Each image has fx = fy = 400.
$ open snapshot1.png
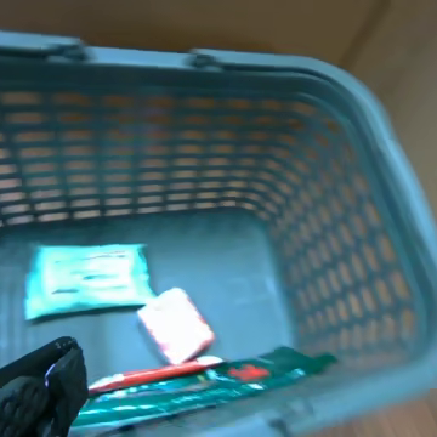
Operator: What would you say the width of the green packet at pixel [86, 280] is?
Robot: I'd put it at 0.073 m.
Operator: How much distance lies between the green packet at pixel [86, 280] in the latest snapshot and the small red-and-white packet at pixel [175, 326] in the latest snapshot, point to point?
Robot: ~0.109 m
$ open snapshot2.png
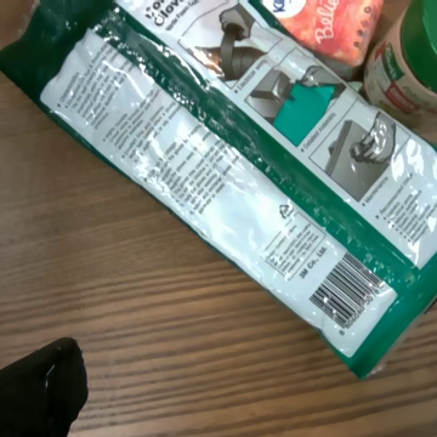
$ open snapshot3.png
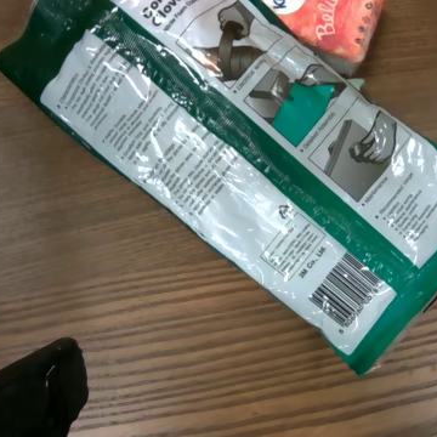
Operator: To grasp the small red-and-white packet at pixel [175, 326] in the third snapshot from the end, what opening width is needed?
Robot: 0.058 m, roughly.
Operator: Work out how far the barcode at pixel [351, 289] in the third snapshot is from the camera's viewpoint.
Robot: It's about 0.231 m away.
